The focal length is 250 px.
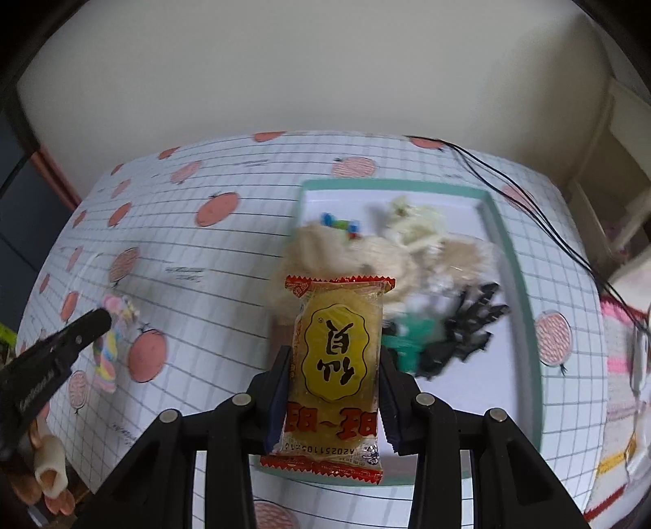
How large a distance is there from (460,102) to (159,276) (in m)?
0.55

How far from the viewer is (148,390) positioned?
20.0cm

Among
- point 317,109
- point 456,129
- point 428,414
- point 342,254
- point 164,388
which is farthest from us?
point 317,109

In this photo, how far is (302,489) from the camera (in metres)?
0.15

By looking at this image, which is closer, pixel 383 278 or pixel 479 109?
pixel 383 278

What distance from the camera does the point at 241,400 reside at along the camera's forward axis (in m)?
0.07

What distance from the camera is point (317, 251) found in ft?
0.54

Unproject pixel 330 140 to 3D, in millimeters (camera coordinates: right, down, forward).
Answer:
(0, -247, 371)

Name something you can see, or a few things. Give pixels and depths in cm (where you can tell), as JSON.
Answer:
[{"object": "yellow snack packet", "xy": [339, 354], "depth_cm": 10.2}, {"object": "green-rimmed tray", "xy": [512, 268], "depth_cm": 20.6}, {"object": "ring", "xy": [109, 349]}]

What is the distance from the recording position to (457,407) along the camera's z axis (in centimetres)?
17.2

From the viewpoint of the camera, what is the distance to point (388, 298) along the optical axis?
0.550 feet

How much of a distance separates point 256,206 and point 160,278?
0.16 meters

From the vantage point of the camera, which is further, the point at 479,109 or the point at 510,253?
the point at 479,109

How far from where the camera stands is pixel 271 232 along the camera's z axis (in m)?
0.28

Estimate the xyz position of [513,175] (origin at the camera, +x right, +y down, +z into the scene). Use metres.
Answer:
(0.305, -0.185, 0.302)

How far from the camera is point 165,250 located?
0.29m

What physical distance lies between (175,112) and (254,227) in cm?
47.7

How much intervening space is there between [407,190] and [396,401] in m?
0.26
